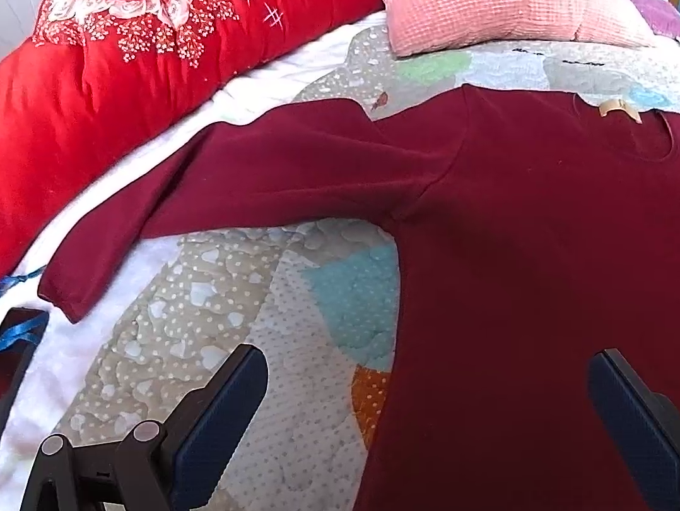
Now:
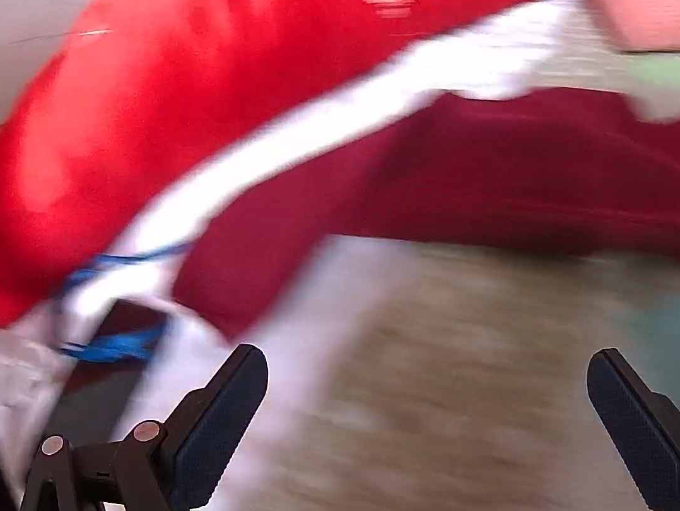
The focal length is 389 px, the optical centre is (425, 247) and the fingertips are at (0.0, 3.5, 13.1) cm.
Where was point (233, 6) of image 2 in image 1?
[78, 78]
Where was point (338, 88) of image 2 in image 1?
[164, 129]
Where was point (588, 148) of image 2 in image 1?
[288, 148]
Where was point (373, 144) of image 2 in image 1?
[163, 172]
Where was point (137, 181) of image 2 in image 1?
[26, 219]
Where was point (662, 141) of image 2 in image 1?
[379, 129]
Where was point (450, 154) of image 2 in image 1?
[207, 171]
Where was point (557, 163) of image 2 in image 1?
[268, 163]
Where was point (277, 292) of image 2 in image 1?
[108, 281]
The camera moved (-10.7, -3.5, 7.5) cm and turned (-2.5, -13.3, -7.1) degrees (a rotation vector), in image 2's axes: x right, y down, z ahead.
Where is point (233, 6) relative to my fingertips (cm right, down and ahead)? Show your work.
In image 1: (78, 78)
Lens distortion: too large to triangulate
Estimated depth ≈ 20.0 cm
Right of the camera ≈ -12.9 cm
Down from the camera ≈ -16.2 cm
Offset = (right, down, depth) − fingertips = (-12.9, -16.2, 20.0) − (0.0, 3.5, 13.1) = (-12.9, -19.7, 6.9) cm
Would the fingertips close on that exact spot? no
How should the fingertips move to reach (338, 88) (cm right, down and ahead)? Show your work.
In image 1: (164, 129)
Lens distortion: too large to triangulate
Estimated depth ≈ 31.2 cm
Right of the camera ≈ -7.6 cm
Down from the camera ≈ -13.9 cm
Offset = (right, down, depth) − fingertips = (-7.6, -13.9, 31.2) − (0.0, 3.5, 13.1) = (-7.6, -17.4, 18.1) cm
Would the fingertips close on that exact spot? no
